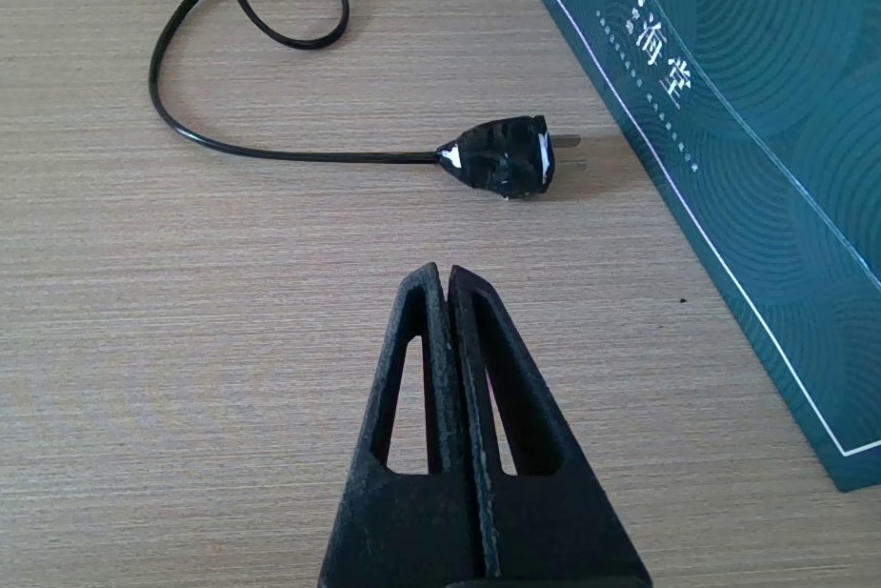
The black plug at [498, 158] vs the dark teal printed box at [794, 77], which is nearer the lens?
The dark teal printed box.
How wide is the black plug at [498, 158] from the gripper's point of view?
That'd be about 3 centimeters.
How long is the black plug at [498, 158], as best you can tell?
That's around 5 centimeters.
